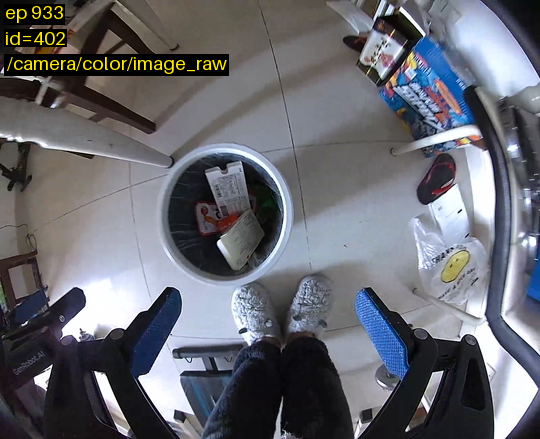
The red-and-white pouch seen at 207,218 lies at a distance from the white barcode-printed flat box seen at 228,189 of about 102 millimetres.
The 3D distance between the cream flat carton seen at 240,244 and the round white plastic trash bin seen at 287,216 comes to 115 millimetres.
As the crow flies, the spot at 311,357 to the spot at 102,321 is 993 millimetres.
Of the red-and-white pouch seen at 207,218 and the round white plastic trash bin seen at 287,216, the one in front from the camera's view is the round white plastic trash bin.
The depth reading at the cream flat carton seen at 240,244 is 394 millimetres.
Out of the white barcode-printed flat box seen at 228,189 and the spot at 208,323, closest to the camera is the white barcode-printed flat box seen at 228,189.
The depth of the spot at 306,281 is 567 millimetres.
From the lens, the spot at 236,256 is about 377 millimetres away.
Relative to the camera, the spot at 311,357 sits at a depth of 431 millimetres.
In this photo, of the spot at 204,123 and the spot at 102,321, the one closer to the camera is the spot at 204,123.
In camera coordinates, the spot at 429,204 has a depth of 538 millimetres.
